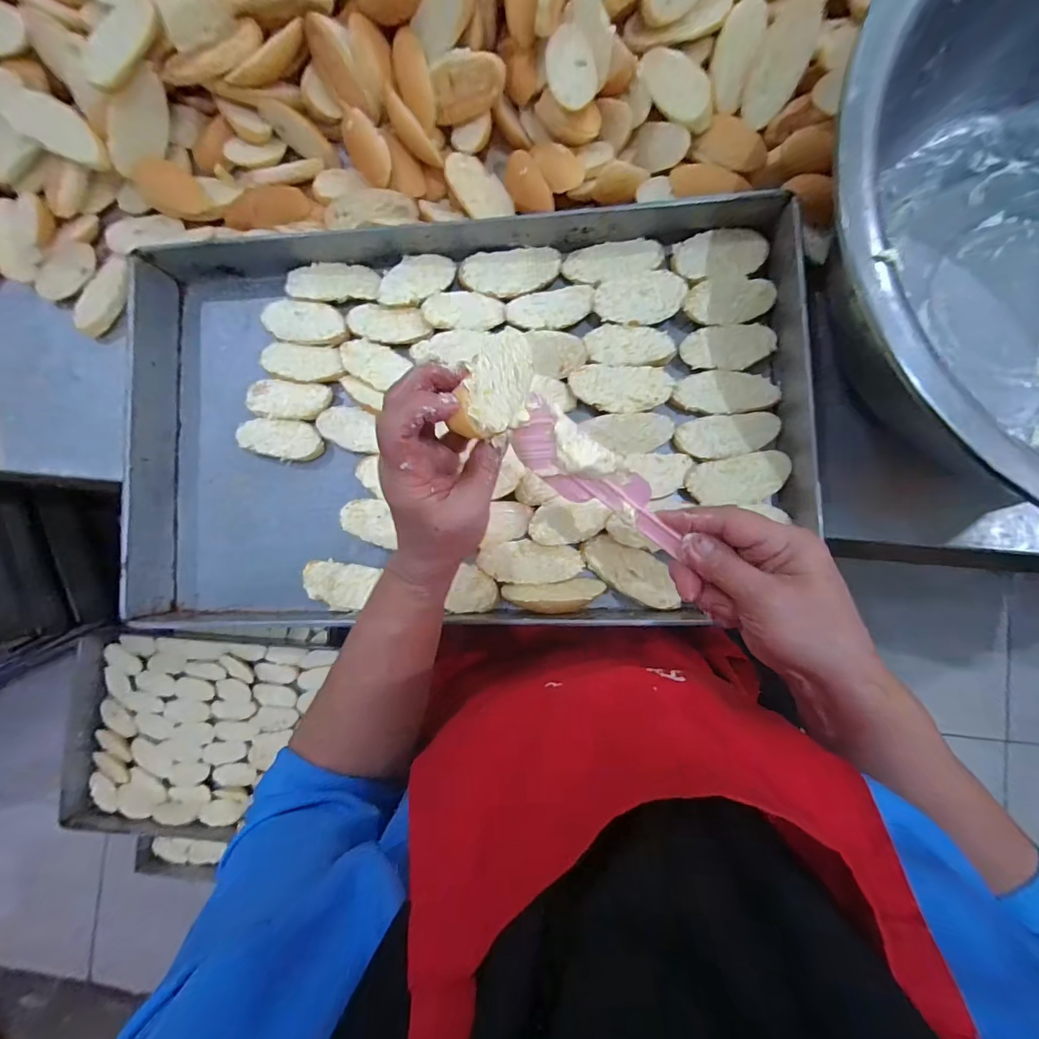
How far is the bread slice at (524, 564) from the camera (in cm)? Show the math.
Edges: (476, 562), (584, 562)
True size ≈ 9.8 cm
Size in the image = 584 - 476 = 108 px
Focal length ≈ 440 px
Depth = focal length · true size / size in the image = 440 · 9.8 / 108 = 39.9 cm
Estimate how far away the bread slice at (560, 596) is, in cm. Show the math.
Edges: (502, 599), (605, 589)
True size ≈ 9.3 cm
Size in the image = √((605 - 502)² + (599 - 589)²) = 103 px
Depth = focal length · true size / size in the image = 440 · 9.3 / 103 = 39.7 cm
